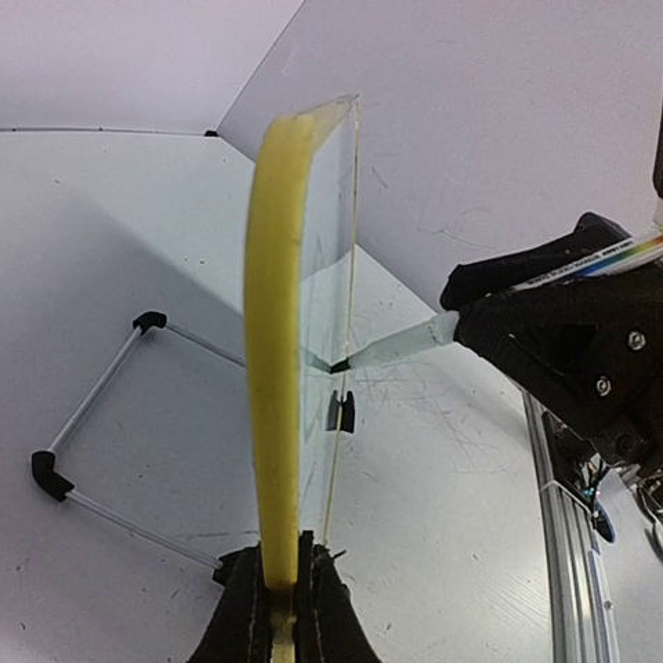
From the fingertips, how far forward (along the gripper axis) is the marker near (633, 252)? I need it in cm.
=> 7.6 centimeters
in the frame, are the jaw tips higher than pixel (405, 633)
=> Yes
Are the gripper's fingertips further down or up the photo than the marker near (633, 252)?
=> Down
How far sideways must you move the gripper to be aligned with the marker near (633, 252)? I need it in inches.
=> Right: 5.0 inches
